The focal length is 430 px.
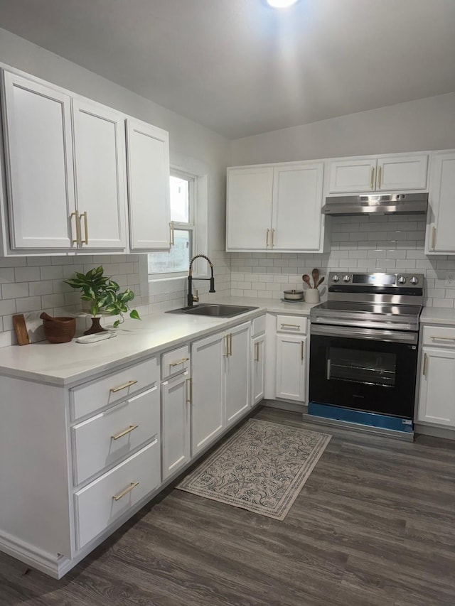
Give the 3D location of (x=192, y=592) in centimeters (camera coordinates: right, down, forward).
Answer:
(-15, 123, 183)

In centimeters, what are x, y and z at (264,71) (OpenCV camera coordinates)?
(25, -156, 292)

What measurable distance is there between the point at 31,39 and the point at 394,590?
10.1 feet

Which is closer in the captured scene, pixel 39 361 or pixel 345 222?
pixel 39 361

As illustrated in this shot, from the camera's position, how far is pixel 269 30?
241 cm

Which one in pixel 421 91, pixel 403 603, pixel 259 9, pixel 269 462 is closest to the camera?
pixel 403 603

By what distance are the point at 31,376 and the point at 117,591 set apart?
0.98 metres

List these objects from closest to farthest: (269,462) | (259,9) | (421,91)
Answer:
1. (259,9)
2. (269,462)
3. (421,91)

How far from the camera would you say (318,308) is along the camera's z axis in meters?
3.52

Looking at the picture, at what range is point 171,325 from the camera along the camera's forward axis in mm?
2877

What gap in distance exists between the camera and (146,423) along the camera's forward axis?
2256 millimetres

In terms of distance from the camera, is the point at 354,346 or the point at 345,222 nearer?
the point at 354,346

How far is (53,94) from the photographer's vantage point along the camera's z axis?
1.97 meters

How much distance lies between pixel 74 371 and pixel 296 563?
4.41ft

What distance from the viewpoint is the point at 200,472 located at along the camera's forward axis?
2.78m

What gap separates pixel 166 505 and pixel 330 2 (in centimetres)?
280

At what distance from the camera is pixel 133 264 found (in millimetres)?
3061

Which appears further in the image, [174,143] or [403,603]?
[174,143]

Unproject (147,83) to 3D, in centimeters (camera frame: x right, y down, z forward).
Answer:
(-53, -146, 289)

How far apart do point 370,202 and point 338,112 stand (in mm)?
944

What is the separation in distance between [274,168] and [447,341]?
202 centimetres

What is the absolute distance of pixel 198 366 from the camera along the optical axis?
2725 mm

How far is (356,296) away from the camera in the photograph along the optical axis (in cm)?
387
